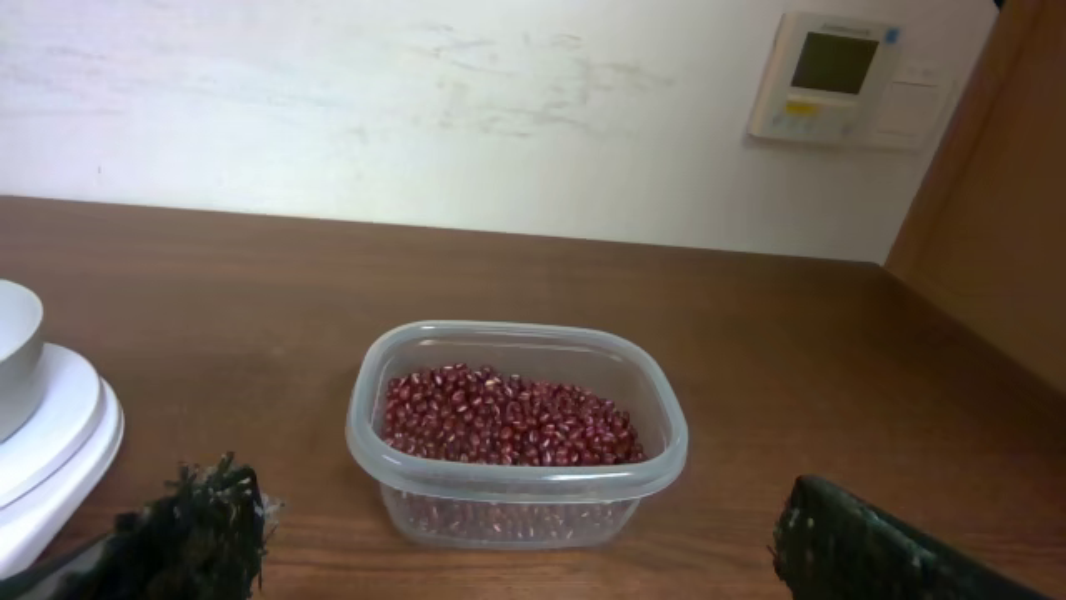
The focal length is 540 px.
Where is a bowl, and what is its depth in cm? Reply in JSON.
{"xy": [493, 507], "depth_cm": 24.3}
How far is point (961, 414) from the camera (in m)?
0.428
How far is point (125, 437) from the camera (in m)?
0.305
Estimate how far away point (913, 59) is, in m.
0.564
